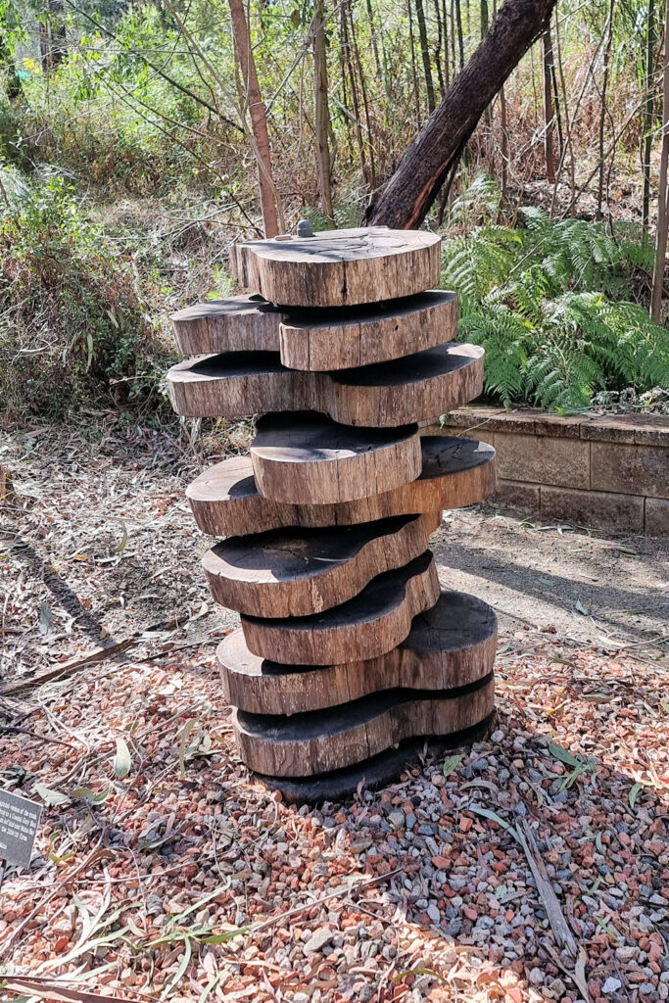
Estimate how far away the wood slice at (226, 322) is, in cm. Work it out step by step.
Opposite edges: (171, 325), (283, 318)
Actual size: about 32.3 cm
Size in the image = sqrt((283 - 171)^2 + (325 - 318)^2) = 112 px
Focal length: about 890 px
Distance = focal length * actual size / size in the image = 890 * 32.3 / 112 = 256.7 cm
